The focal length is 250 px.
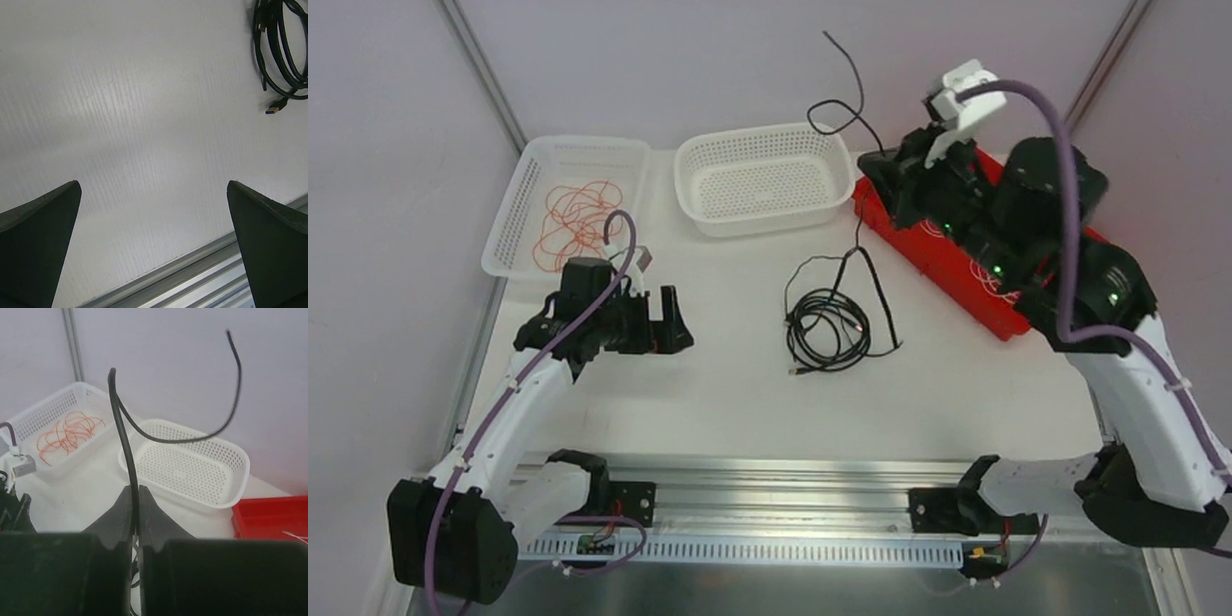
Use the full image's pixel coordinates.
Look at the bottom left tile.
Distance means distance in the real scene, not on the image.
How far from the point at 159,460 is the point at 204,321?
1.324ft

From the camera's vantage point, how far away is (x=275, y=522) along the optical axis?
2.295 feet

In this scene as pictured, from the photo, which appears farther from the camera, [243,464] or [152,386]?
[152,386]

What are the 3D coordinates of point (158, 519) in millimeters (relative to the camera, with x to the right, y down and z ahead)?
(2, 22, 94)

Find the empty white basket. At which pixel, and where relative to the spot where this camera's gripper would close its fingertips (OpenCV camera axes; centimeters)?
(187,466), offset (11.7, -0.6, 65.8)

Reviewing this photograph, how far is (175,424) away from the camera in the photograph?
2.642ft

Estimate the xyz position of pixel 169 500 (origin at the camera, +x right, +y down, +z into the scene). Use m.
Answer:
(0.044, 0.111, 0.719)

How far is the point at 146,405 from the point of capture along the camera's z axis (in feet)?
2.892

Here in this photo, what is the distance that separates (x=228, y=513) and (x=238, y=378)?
0.359 meters

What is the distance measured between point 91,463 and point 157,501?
0.805 ft

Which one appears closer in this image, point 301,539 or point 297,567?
point 297,567

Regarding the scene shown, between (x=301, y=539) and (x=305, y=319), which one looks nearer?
(x=305, y=319)

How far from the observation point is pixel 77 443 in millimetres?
832

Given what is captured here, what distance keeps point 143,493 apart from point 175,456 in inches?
27.76

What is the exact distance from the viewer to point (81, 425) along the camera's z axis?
889 mm

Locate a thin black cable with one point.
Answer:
[125, 437]

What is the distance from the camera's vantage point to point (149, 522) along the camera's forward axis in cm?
9.0

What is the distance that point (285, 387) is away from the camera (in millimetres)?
588

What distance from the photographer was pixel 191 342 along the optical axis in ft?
2.108
